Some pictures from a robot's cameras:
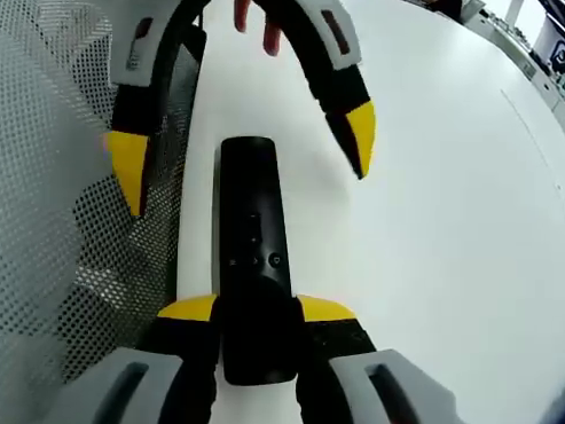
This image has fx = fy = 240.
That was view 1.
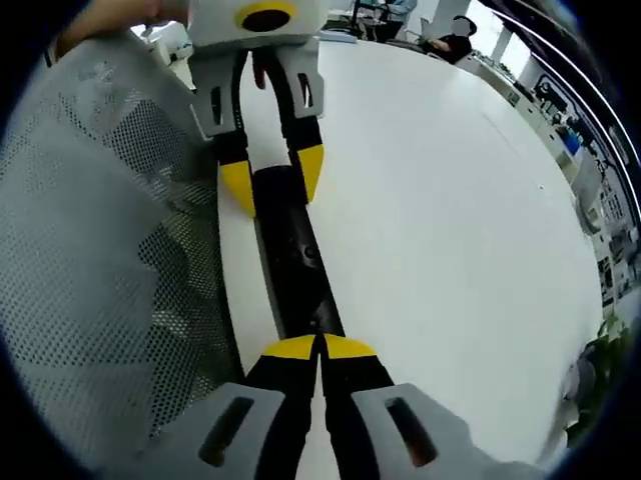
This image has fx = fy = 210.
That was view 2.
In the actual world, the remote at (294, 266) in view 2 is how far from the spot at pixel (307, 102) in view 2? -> 4.7 inches.
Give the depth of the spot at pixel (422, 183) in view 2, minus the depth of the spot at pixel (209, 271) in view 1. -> 2.7 inches.
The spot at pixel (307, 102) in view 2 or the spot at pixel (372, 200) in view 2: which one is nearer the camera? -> The spot at pixel (307, 102) in view 2.
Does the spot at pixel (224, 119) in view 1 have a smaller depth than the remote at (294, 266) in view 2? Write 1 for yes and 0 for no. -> 0
